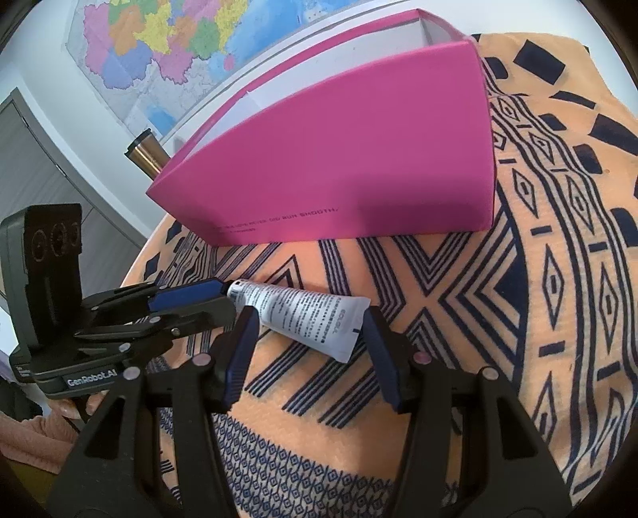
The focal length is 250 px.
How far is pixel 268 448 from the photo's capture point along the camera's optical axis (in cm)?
10.5

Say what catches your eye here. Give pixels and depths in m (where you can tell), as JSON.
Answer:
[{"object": "tube", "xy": [303, 315], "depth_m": 0.130}, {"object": "pink box", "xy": [359, 166], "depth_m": 0.115}, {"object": "bronze tumbler", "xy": [145, 157], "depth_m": 0.437}, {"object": "cloth", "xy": [558, 278]}]

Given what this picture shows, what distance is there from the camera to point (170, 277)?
11.92 inches

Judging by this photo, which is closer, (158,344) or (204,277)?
(158,344)

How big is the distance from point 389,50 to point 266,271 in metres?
0.29

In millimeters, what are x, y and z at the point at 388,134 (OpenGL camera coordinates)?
(33, 50, -93)

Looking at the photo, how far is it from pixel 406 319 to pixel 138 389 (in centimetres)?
12.2

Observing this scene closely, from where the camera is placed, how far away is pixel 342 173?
12.3cm

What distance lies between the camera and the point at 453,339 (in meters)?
0.10

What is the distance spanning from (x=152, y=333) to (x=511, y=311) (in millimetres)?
179

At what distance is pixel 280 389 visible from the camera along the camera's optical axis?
12.8cm

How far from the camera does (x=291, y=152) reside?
120 mm

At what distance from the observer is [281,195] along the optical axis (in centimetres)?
15.5

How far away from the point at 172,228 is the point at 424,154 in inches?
18.16

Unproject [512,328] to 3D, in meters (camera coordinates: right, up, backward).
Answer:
(0.094, -0.036, -0.080)

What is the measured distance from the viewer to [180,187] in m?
0.18

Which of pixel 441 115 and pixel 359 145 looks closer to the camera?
pixel 441 115

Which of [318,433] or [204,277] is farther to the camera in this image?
[204,277]
